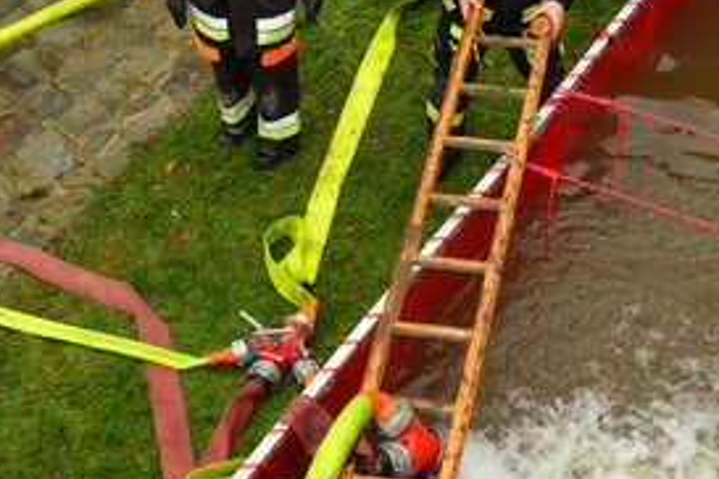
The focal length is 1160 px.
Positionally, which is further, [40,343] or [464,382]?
[40,343]

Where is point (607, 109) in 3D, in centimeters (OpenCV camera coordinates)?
(139, -73, 656)

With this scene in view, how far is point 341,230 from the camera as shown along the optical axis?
249 inches

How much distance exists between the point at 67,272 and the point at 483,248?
2.29 metres

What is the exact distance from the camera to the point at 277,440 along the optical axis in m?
4.10

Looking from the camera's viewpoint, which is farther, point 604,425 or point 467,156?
point 467,156

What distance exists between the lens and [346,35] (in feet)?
25.0

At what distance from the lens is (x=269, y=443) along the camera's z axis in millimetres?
4093

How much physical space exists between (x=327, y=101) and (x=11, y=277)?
2.18 metres

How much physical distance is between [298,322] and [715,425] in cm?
200

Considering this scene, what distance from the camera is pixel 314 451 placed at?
4.25 meters

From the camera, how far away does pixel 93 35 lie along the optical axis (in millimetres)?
7808

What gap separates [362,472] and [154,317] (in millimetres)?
1970

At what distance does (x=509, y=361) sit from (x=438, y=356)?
0.34m

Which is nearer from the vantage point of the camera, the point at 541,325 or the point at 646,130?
the point at 541,325

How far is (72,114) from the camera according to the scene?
286 inches

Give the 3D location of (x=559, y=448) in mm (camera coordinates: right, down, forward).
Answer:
(896, 939, 5141)

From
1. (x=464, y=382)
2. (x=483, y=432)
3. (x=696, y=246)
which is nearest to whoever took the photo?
(x=464, y=382)

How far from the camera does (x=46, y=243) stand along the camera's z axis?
255 inches

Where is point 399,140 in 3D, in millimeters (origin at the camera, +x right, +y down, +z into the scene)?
(232, -574, 6858)

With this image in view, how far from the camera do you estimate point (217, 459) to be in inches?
201

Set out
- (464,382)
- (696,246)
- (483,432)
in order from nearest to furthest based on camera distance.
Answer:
(464,382)
(483,432)
(696,246)

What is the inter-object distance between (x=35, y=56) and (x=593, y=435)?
4524mm
